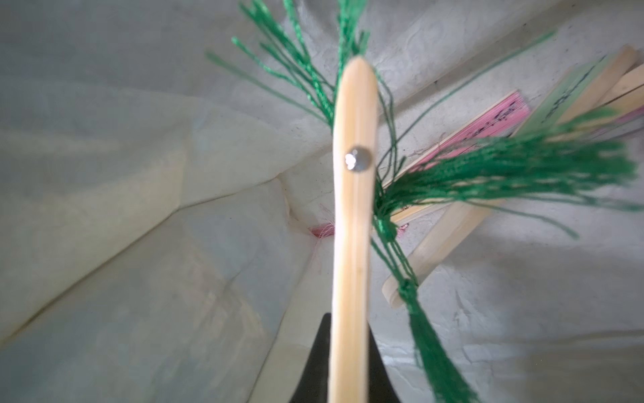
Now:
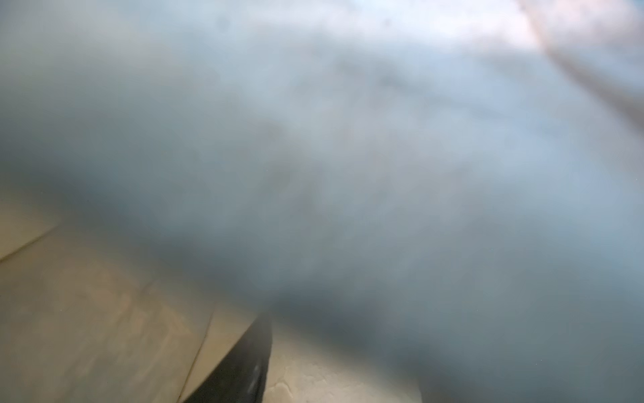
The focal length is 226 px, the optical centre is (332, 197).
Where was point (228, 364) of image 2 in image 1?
on the gripper
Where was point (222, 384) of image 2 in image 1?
on the gripper
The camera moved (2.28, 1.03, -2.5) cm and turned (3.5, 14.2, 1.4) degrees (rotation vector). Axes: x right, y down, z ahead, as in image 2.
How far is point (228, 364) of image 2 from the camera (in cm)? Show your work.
In image 1: it moves with the camera, so can't triangulate
Estimated depth ≈ 6.5 cm
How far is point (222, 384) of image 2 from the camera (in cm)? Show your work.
In image 1: it moves with the camera, so can't triangulate
Estimated depth ≈ 5.9 cm
